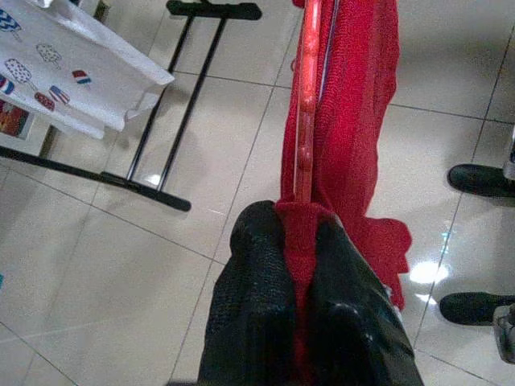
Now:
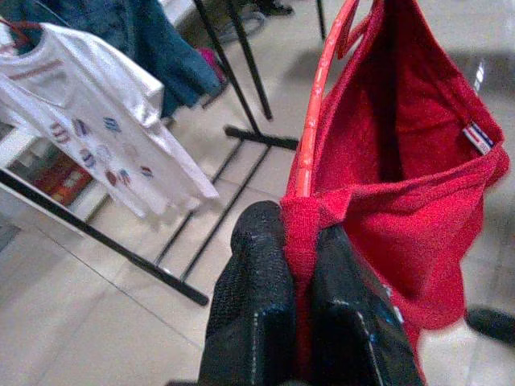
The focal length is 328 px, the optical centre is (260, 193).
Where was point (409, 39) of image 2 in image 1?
out of view
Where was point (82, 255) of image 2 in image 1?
[53, 183]
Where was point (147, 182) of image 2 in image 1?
[88, 92]
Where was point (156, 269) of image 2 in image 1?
[131, 184]
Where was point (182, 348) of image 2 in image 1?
[175, 252]
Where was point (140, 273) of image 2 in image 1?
[117, 189]
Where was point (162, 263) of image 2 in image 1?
[136, 176]
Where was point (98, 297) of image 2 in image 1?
[83, 219]
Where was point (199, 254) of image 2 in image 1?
[171, 159]
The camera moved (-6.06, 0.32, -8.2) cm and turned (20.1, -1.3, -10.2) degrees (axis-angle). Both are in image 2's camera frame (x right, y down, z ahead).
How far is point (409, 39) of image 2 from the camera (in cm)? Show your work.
Match in image 1: out of view, so can't triangulate
Estimated depth ~ 15.8 cm
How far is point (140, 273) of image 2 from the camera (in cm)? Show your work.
Match in image 1: (117, 189)
Lens distortion: small
Without the rotation = (117, 189) rotated by (-20.1, 1.3, 10.2) degrees = (112, 281)
Disparity in x = 112 - 140 = -28 px
Pixels from centre = 112 - 260 = -148 px
Depth = (focal length * move right - pixels from centre * move ahead) / disparity = (328 * (-6.06) - (-148) * (-8.2)) / (-28) = (-1987.68 - 1213.6) / (-28) = -3201.28 / (-28) = 114.3 cm
